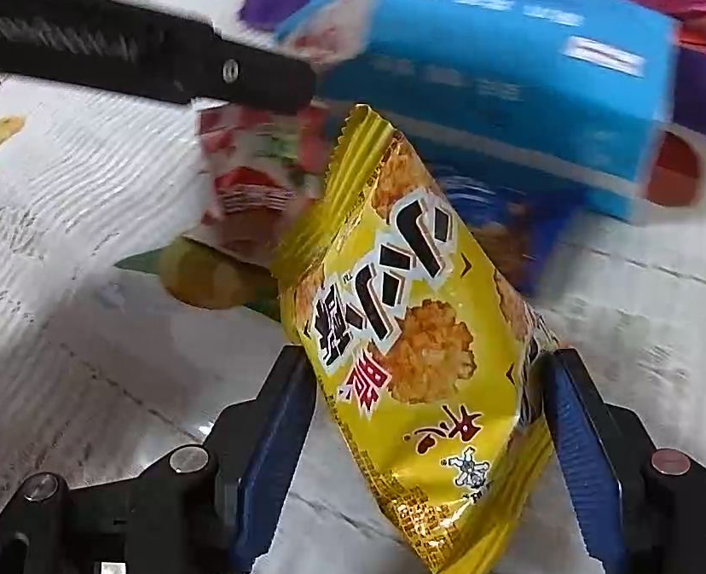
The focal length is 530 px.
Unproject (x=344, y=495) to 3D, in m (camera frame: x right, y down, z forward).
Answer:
(-0.004, 0.056, 0.134)

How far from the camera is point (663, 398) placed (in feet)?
0.449

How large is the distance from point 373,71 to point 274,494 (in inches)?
6.08

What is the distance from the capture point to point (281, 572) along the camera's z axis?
125mm

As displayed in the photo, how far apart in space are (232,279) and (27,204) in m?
0.140

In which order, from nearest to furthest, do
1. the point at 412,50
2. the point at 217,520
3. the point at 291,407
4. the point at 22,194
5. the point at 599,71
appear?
the point at 217,520 → the point at 291,407 → the point at 599,71 → the point at 412,50 → the point at 22,194

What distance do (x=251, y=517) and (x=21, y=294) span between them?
7.09 inches

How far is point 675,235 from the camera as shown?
0.567 feet

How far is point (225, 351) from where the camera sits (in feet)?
0.549

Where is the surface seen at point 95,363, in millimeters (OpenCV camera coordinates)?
(-92, 29, 171)

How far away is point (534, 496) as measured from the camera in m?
0.124

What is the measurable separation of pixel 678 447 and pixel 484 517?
0.071 m

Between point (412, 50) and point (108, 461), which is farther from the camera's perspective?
point (412, 50)

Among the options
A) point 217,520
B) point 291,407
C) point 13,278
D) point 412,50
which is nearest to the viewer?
point 217,520

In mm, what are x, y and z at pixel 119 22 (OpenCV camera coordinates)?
(-50, -51, 90)

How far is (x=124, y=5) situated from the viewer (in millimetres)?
89

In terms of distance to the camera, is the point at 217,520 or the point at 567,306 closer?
the point at 217,520

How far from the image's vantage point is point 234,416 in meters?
0.095

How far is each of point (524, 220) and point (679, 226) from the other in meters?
0.069

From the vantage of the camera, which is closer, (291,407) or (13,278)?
(291,407)

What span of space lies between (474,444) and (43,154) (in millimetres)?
282

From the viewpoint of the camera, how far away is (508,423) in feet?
0.315

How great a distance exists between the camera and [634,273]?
0.546 feet
